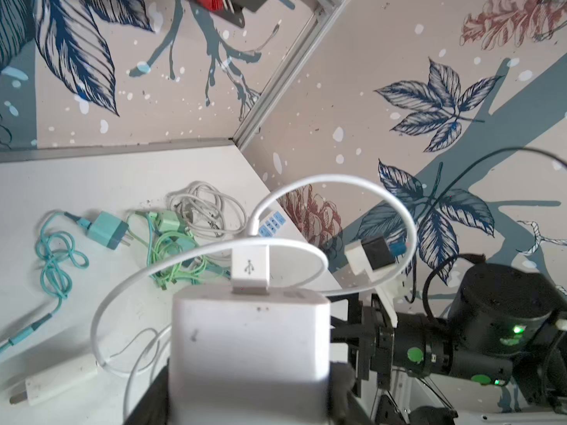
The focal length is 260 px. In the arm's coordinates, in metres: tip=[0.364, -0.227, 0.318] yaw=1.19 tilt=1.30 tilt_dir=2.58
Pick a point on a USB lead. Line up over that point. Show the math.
USB lead: pixel (249, 265)
Spot straight below the gripper: (242, 378)
Gap right in the picture: about -0.015 m, after correcting for the viewing angle (in raw pixels, the point is right of the landing spot)
Gap up in the picture: about 0.023 m
Picture right, in the arm's axes = (cos(yaw), sin(yaw)) = (cos(1.19), sin(1.19)) = (0.372, 0.928)
Picture up, in the arm's axes = (-sin(yaw), cos(yaw)) = (-0.928, 0.372)
Move = gap right * picture right + gap up * picture up = -0.015 * (0.372, 0.928) + 0.023 * (-0.928, 0.372) = (-0.027, -0.005) m
New position = tip + move = (0.364, -0.227) + (-0.027, -0.005) = (0.337, -0.232) m
Length of the move = sqrt((-0.027)^2 + (-0.005)^2) = 0.027 m
Lined up already (within 0.02 m)? 0.027 >= 0.02, so no
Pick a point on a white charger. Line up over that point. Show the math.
White charger: pixel (249, 362)
Spot straight below the gripper: (242, 378)
Gap right in the picture: about -0.011 m, after correcting for the viewing angle (in raw pixels, the point is right of the landing spot)
Gap up in the picture: about -0.003 m
Picture right, in the arm's axes = (cos(yaw), sin(yaw)) = (cos(1.19), sin(1.19)) = (0.372, 0.928)
Picture up, in the arm's axes = (-sin(yaw), cos(yaw)) = (-0.928, 0.372)
Move = gap right * picture right + gap up * picture up = -0.011 * (0.372, 0.928) + (-0.003) * (-0.928, 0.372) = (-0.001, -0.011) m
New position = tip + move = (0.364, -0.227) + (-0.001, -0.011) = (0.363, -0.238) m
Length of the move = sqrt((-0.001)^2 + (-0.011)^2) = 0.011 m
Lined up already (within 0.02 m)? 0.011 < 0.02, so yes
